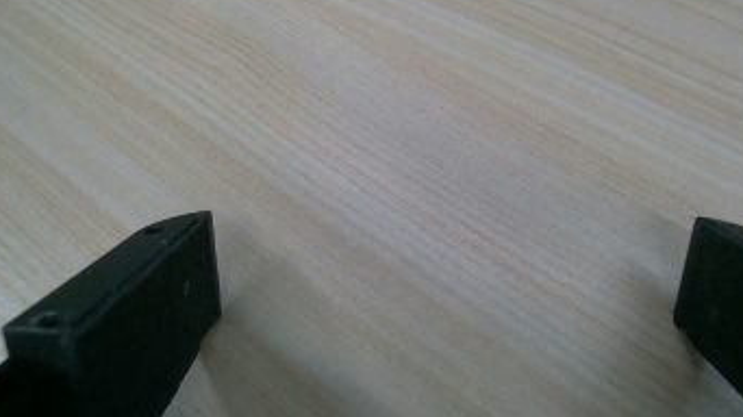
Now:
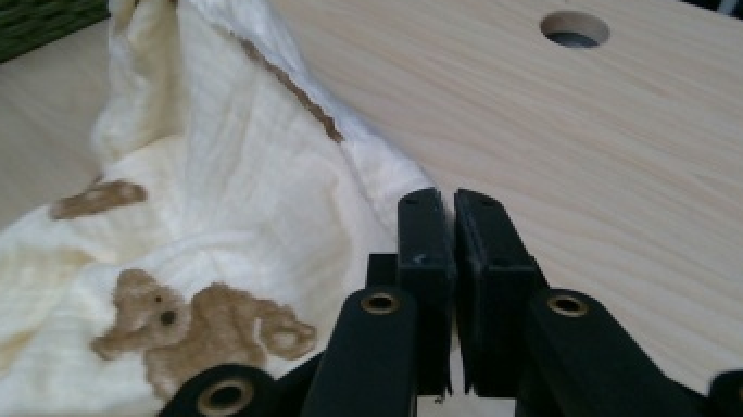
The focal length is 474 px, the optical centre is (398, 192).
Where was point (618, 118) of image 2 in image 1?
out of view
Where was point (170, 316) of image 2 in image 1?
out of view
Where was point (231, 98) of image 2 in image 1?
out of view
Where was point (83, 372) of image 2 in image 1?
out of view
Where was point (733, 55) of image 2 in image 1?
out of view
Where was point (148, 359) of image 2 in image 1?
out of view
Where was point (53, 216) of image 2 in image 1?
out of view
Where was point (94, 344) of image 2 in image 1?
out of view
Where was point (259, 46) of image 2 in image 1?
out of view
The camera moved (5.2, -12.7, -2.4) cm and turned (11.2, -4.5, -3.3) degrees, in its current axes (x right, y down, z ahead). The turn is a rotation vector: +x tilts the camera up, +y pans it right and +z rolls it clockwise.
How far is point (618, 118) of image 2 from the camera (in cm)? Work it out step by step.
Match in image 1: out of view, so can't triangulate
Estimated depth: about 27.6 cm
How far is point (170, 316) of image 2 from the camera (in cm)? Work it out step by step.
Match in image 1: out of view, so can't triangulate
Estimated depth: about 19.3 cm
